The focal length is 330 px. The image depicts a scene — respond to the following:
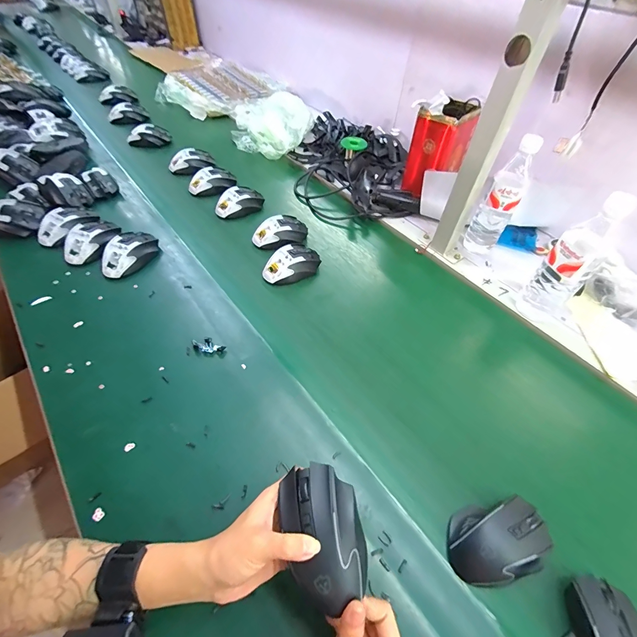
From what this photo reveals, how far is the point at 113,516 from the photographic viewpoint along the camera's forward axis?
372mm

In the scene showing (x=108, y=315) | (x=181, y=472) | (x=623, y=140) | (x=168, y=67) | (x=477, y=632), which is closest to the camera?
(x=477, y=632)

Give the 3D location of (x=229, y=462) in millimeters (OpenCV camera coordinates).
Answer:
(-113, 181, 418)

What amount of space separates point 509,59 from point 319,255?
405mm

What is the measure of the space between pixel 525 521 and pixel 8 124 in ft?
4.681

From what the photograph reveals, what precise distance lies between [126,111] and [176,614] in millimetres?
1232

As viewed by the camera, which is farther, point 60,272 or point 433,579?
point 60,272

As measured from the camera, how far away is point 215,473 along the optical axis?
1.335ft

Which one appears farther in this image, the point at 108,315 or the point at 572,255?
the point at 108,315

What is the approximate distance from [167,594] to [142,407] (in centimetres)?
23.1

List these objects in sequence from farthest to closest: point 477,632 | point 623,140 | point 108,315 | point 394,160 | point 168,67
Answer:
point 168,67, point 394,160, point 623,140, point 108,315, point 477,632

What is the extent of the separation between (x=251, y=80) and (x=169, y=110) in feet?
0.997

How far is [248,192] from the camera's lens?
0.763 metres

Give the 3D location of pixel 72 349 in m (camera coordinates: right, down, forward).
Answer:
(-0.376, 0.047, 0.508)

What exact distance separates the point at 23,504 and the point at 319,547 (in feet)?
4.024

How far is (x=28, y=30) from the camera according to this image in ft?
5.122

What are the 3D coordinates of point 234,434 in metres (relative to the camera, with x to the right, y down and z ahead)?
(-0.112, 0.155, 0.442)

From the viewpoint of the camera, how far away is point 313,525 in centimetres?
29.1

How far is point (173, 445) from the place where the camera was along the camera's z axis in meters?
0.425

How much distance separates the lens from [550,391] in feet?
2.255

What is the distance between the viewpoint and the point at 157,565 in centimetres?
29.0

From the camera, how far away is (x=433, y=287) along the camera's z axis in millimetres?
728

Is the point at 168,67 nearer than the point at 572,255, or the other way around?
the point at 572,255
